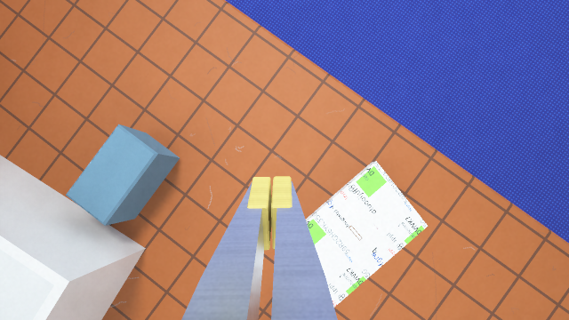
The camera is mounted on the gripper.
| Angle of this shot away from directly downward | 4° |
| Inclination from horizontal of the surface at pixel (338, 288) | 15° |
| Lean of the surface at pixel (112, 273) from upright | 0° |
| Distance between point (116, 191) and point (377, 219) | 0.162 m |
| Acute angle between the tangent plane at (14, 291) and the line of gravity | 90° |
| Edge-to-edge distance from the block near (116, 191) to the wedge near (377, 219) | 0.090 m |
